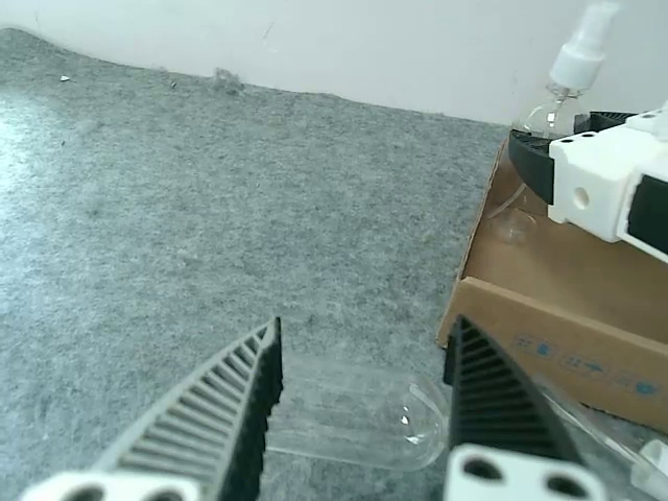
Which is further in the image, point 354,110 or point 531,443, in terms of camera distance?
point 354,110

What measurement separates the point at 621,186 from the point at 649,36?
27.4 centimetres

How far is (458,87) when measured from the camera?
0.439m

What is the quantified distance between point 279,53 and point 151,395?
346mm

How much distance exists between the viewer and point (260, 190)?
0.354 m

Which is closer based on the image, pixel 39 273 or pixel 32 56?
pixel 39 273

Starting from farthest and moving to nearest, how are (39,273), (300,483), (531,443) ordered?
(39,273) → (300,483) → (531,443)

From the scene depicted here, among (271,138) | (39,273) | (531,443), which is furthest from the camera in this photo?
(271,138)

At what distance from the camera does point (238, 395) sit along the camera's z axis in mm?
95

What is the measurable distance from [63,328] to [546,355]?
24.9cm

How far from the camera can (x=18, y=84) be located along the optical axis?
1.476 feet

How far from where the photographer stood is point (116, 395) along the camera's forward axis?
23.0cm

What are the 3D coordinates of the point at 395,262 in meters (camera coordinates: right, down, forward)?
(0.041, 0.006, 0.307)

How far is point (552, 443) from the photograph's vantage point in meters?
0.080

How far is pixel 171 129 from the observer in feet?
1.341

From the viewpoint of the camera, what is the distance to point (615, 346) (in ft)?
0.669

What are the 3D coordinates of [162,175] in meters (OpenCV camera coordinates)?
(-0.130, -0.059, 0.360)

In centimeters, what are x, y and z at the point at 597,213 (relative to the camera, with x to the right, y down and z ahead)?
(11.6, -1.7, 20.7)

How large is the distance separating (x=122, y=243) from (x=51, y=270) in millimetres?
43

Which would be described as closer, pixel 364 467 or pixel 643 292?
pixel 364 467

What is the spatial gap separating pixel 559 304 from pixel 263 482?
20.1 centimetres

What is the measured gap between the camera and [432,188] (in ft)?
1.214

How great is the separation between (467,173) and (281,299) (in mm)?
200
